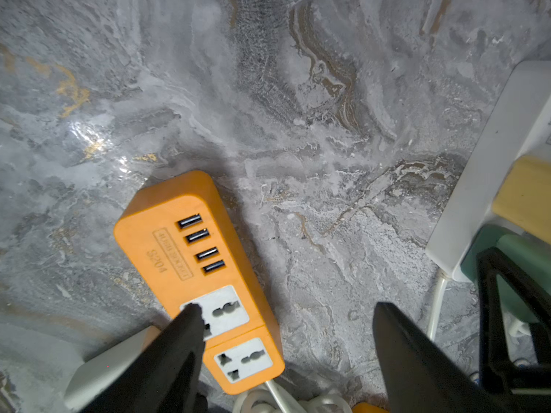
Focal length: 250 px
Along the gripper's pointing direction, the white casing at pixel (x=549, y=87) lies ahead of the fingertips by 4.1 inches.
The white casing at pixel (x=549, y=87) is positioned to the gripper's right.
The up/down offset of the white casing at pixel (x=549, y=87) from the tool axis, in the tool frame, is 2.6 inches up.
